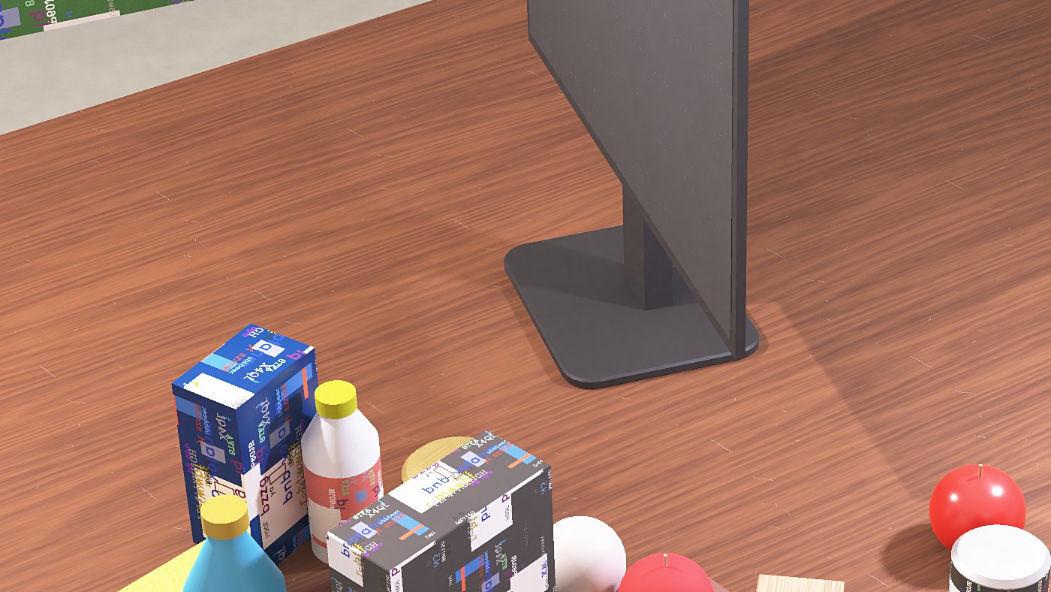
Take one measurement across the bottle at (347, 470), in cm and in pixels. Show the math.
Actual size ≈ 5.6 cm
Opposite edges: (304, 474), (381, 467)
Apparent size = sqrt((381 - 304)^2 + (474 - 467)^2) = 77 px
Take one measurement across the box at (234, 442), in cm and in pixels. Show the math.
Actual size ≈ 8.9 cm
Opposite edges: (179, 440), (300, 446)
Apparent size = sqrt((300 - 179)^2 + (446 - 440)^2) = 121 px
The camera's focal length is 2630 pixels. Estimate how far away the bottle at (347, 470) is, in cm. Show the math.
Distance from the camera = focal length * actual size / apparent size = 2630 * 5.6 / 77 = 191.3 cm
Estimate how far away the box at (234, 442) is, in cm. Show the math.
Distance from the camera = focal length * actual size / apparent size = 2630 * 8.9 / 121 = 193.4 cm
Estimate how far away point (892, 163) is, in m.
2.416
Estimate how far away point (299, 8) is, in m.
4.195
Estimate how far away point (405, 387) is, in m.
2.150
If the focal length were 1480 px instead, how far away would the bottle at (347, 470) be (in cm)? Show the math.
Distance from the camera = focal length * actual size / apparent size = 1480 * 5.6 / 77 = 107.6 cm
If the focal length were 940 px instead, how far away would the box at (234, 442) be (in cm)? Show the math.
Distance from the camera = focal length * actual size / apparent size = 940 * 8.9 / 121 = 69.1 cm
